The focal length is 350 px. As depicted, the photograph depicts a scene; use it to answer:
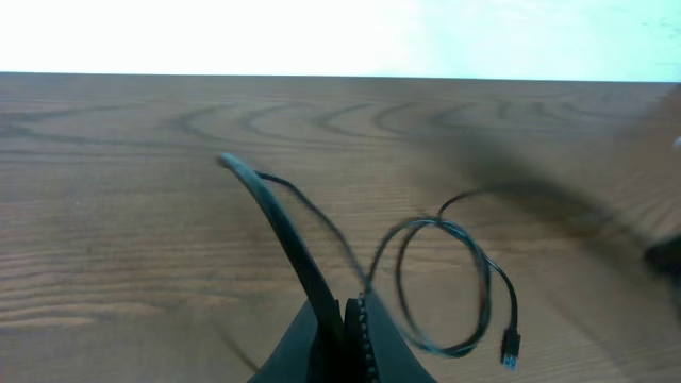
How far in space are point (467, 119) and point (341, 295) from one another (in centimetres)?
38.1

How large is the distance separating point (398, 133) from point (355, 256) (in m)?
0.222

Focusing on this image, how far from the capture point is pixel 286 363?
0.060 metres

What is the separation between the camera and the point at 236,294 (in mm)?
369

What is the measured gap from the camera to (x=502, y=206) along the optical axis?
1.657ft

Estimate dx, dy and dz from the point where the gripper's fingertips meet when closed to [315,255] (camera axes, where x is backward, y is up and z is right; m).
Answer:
(-0.315, -0.042, -0.032)

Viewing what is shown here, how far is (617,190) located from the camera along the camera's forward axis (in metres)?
0.571

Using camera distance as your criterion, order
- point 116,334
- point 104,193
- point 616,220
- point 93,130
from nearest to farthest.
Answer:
point 116,334 < point 104,193 < point 93,130 < point 616,220

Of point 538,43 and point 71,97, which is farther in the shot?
point 538,43

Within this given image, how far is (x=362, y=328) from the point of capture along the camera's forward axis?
0.077 metres

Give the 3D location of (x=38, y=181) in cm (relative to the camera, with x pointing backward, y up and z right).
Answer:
(-39.3, 1.2, -35.0)

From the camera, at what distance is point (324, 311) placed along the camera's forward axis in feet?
0.258

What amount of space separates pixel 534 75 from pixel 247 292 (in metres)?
0.673

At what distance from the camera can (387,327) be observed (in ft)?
0.242

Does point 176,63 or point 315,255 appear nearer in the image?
point 315,255

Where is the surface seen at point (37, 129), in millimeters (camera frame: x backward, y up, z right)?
(-427, 78, -382)

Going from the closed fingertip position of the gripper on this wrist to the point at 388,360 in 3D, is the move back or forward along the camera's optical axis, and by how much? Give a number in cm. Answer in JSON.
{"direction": "back", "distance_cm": 3.4}

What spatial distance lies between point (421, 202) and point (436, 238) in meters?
0.056

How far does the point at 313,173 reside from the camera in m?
0.471

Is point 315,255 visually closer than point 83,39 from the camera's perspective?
Yes

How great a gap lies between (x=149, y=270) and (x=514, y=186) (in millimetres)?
507

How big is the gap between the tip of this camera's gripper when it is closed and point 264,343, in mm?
292

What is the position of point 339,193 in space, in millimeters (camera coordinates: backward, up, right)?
(-464, -2, -4)

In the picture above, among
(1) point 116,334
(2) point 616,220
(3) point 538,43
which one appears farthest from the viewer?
(3) point 538,43

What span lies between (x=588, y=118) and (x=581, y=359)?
0.469 m

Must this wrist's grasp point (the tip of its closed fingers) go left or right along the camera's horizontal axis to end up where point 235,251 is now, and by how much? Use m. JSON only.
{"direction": "left", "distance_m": 0.122}

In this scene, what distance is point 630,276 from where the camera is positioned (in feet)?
1.585
